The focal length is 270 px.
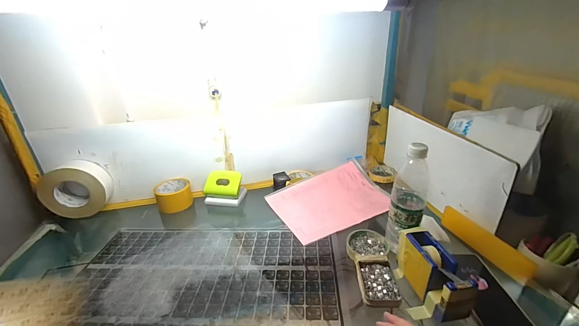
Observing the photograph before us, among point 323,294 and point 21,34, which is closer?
point 323,294

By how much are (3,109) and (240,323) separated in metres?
0.706

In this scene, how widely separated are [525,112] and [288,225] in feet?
1.895

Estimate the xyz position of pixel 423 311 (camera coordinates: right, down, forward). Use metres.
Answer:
(0.215, 0.238, 0.429)

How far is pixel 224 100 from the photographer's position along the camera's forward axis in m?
0.911

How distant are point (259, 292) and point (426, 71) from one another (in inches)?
36.89

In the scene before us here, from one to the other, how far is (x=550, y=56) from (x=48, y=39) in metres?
1.135

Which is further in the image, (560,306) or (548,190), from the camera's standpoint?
(548,190)

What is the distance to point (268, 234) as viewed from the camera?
0.619 meters

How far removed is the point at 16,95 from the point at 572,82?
1.177 meters

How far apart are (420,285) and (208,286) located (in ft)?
1.219

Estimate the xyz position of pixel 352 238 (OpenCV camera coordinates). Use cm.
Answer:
(13.4, 16.2, 57.2)

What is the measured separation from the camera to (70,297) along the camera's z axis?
464 mm

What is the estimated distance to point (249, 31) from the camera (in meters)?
0.909

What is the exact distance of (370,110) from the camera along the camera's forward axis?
0.878 metres

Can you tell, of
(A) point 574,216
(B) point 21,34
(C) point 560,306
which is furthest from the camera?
(B) point 21,34

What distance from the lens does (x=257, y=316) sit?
0.434 metres

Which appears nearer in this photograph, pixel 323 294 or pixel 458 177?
pixel 323 294

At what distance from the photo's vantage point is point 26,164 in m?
0.656

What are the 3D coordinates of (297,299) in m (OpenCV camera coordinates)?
(0.014, 0.233, 0.459)

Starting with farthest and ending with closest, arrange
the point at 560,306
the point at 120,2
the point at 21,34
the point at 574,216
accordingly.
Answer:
the point at 120,2
the point at 21,34
the point at 574,216
the point at 560,306

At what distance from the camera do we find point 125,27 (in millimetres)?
788

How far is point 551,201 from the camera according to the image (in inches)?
21.74
